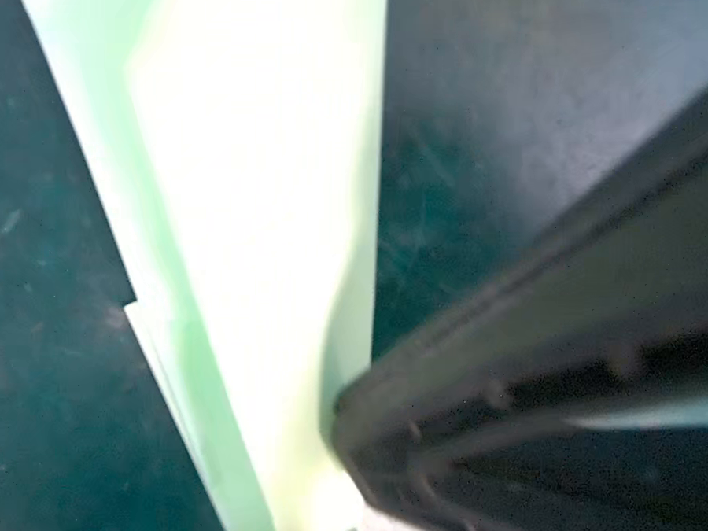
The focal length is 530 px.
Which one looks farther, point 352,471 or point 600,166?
point 600,166

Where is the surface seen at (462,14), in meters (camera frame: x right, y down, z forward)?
(0.021, -0.046, 0.104)

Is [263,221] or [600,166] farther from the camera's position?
[600,166]

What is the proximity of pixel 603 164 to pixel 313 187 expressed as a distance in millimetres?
65

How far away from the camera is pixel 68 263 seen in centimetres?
8.4

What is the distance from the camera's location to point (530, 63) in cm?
11.0

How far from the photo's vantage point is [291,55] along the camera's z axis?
0.092 m

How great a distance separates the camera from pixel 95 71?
0.081m

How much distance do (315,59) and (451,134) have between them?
30 millimetres

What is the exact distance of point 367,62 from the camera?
98 millimetres

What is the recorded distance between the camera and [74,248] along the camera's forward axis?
8.4 centimetres

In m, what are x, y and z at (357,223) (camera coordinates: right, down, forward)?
(0.000, -0.007, 0.099)

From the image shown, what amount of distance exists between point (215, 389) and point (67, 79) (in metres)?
0.055

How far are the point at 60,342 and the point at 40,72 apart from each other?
42 millimetres

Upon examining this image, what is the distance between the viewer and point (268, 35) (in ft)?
0.295

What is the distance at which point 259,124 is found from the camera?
0.297 feet

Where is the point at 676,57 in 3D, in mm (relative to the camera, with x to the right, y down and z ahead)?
(70, -43, 123)

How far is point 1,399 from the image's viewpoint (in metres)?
0.082

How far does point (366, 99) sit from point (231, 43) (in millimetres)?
27

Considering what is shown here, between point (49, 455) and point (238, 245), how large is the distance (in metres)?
0.045

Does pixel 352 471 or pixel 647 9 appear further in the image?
pixel 647 9
